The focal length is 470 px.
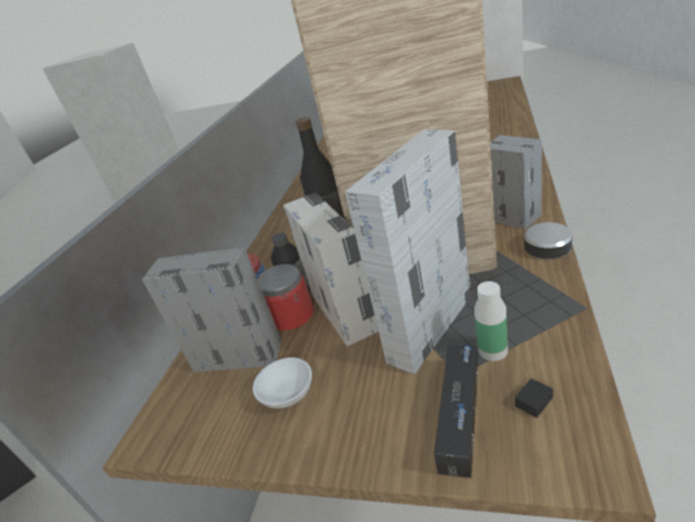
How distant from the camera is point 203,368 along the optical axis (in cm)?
83.3

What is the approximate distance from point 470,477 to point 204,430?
0.398m

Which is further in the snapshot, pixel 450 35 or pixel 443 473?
pixel 450 35

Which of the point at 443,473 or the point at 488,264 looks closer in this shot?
the point at 443,473

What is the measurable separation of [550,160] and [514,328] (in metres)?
2.124

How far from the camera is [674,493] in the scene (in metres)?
1.095

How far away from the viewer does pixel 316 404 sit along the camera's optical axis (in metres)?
0.722

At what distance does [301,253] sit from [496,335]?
373mm

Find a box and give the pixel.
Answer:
[332, 266]

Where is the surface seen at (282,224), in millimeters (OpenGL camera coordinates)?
(-169, 95, -1243)

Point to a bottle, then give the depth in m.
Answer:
(491,322), 0.673 m

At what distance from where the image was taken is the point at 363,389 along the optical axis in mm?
725

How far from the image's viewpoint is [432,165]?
64.9 centimetres

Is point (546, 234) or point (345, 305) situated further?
point (546, 234)

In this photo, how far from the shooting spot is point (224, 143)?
125.0cm

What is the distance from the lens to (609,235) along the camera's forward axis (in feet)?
6.354

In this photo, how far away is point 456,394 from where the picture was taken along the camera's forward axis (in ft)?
2.055

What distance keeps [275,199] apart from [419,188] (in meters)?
0.961

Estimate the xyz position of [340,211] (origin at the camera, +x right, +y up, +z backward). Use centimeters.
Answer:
(-1.5, 10.5, -100.8)

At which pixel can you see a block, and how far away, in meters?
(533, 397), 0.627 meters
